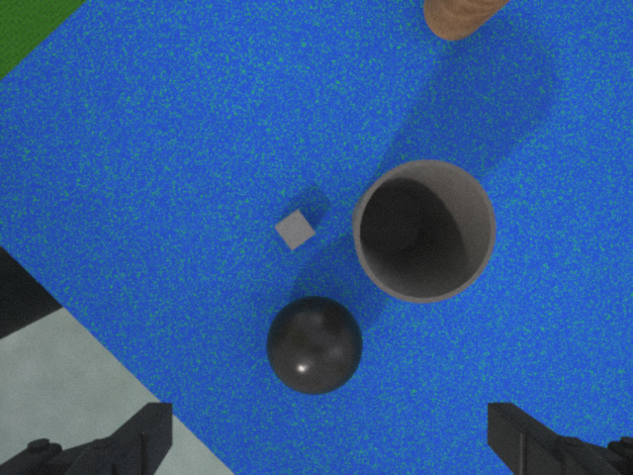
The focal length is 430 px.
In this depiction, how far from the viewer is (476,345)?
0.340 meters

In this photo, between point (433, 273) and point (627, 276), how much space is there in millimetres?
190

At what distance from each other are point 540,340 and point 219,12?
347 millimetres

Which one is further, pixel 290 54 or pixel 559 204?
pixel 559 204

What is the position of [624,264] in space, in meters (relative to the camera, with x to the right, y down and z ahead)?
(0.244, 0.022, 0.340)

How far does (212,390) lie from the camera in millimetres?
331

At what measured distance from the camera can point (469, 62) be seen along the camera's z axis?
315 millimetres

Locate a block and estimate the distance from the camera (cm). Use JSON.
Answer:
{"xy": [295, 230], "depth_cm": 30.0}

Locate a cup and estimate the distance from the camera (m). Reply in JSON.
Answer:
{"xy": [424, 231], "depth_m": 0.313}

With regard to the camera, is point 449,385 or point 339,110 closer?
point 339,110

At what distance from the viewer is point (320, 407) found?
33.7cm

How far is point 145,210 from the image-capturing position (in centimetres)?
31.3

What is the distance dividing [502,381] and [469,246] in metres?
0.155

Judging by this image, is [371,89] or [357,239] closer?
[357,239]

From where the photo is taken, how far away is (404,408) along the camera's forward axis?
0.342 metres

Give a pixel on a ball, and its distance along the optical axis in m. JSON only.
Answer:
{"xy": [315, 344], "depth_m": 0.264}

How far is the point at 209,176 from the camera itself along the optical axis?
1.027 ft

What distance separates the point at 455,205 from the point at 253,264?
150mm

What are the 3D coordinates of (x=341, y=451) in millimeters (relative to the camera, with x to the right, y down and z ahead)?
(20, 171, 342)

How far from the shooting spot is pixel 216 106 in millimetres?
308
